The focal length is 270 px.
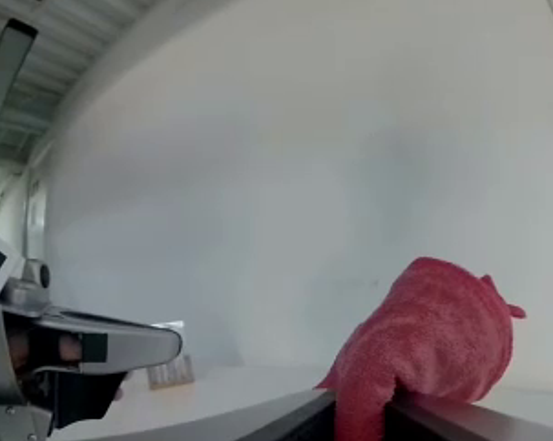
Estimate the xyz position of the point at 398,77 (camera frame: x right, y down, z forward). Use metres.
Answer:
(0.267, -0.350, 0.578)

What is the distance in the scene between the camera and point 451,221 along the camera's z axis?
0.478m

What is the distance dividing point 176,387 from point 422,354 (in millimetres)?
676

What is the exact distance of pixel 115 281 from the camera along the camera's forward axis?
1.235 m

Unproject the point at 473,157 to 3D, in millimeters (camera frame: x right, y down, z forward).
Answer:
(390, -142, 463)

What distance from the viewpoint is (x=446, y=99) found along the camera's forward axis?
0.507 m

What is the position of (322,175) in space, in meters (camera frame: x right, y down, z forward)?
(0.106, -0.109, 0.665)

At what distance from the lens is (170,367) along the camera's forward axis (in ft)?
2.002

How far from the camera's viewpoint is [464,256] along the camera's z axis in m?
0.455

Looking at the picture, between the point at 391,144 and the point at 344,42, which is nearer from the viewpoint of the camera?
the point at 391,144

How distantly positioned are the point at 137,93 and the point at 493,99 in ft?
4.707

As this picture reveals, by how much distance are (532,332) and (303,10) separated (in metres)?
1.065

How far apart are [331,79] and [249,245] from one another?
1.611ft

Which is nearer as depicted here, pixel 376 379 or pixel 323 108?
pixel 376 379

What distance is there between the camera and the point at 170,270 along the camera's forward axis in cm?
98.1

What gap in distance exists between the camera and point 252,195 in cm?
78.5

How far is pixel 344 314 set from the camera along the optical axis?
23.47 inches

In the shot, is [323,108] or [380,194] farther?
[323,108]

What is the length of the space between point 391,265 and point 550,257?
1.095 ft

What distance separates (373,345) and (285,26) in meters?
0.969

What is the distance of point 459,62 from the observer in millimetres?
496

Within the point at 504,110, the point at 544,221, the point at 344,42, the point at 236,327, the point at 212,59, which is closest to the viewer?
the point at 544,221

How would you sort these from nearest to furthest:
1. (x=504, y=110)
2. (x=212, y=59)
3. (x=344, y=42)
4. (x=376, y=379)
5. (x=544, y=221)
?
(x=376, y=379) < (x=544, y=221) < (x=504, y=110) < (x=344, y=42) < (x=212, y=59)
